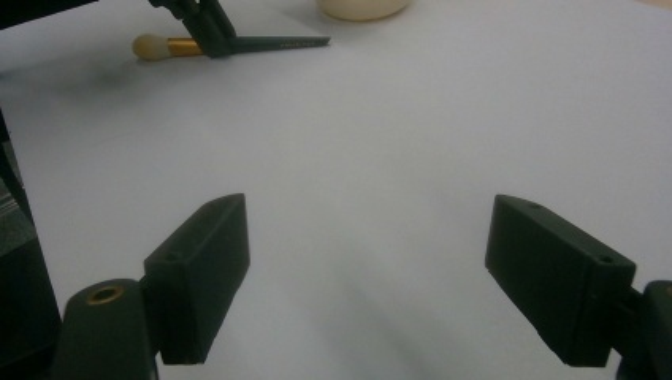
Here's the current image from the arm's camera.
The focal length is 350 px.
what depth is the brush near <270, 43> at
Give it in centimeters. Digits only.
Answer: 30.8
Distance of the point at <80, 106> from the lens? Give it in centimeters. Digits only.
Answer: 27.9
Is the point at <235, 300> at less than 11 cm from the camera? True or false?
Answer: false
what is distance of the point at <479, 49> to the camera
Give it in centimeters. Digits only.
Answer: 28.9
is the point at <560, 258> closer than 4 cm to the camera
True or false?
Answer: false
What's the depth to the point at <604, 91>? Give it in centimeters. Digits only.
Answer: 24.5
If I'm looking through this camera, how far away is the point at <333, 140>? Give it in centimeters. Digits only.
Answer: 23.4
